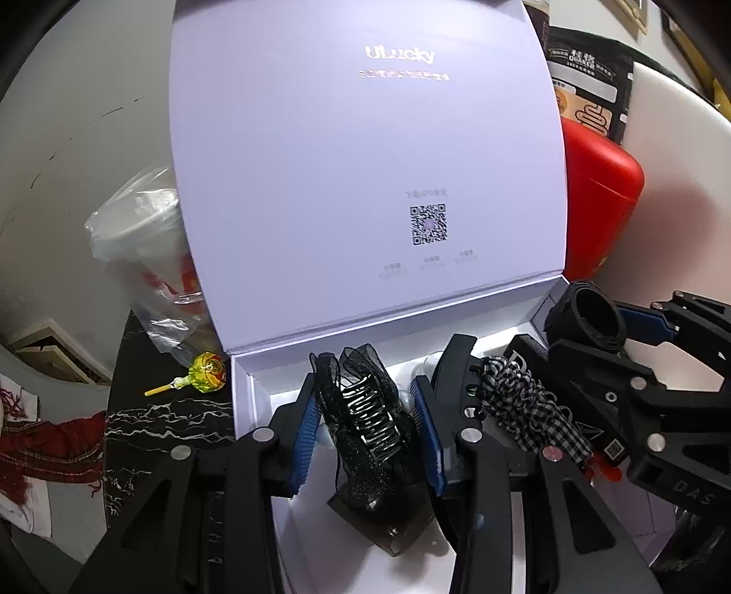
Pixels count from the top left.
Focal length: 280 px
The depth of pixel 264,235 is 11 cm.
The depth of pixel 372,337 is 15 cm.
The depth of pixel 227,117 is 9 cm.
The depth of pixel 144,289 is 13 cm.
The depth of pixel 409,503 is 10 cm.
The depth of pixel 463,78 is 10 cm.
